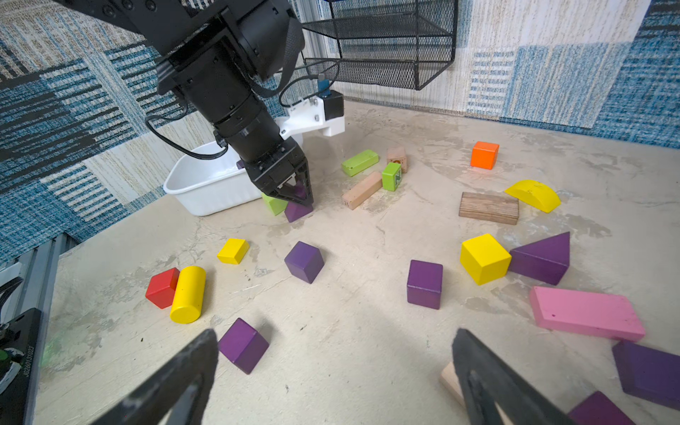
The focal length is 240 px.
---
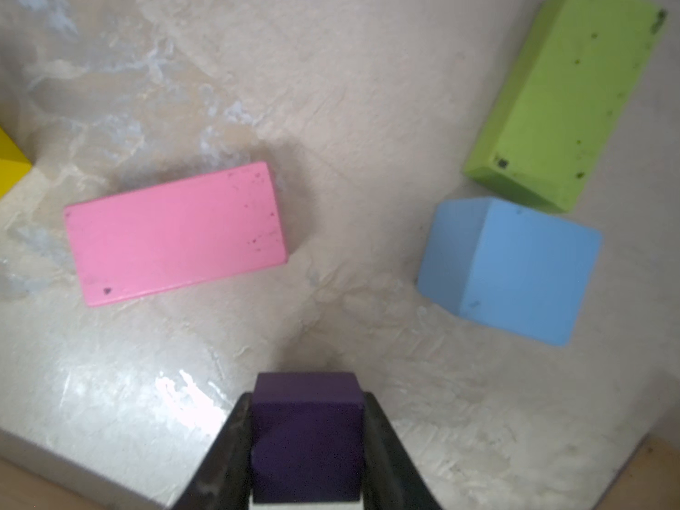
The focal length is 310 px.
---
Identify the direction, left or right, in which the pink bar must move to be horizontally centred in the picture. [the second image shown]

Right.

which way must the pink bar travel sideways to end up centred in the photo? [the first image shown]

Left.

